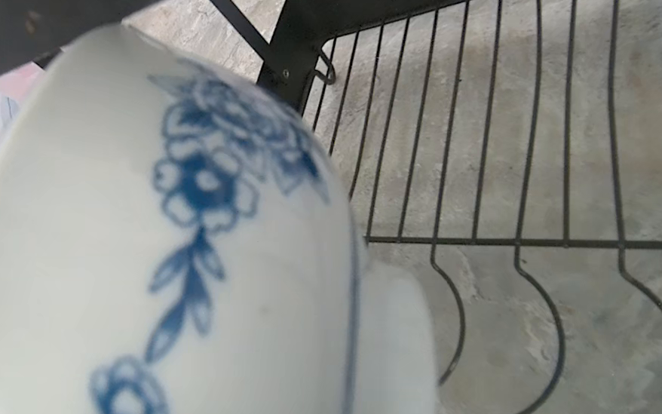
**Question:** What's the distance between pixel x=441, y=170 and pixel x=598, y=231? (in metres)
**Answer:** 0.078 m.

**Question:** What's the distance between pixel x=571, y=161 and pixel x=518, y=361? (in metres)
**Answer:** 0.095 m.

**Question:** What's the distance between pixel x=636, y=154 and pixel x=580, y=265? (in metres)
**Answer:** 0.054 m.

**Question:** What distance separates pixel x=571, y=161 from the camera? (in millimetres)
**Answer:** 284 mm.

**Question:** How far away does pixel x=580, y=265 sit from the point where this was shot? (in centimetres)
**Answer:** 26.2 cm.

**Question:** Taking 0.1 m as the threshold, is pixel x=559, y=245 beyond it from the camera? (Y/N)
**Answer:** Y.

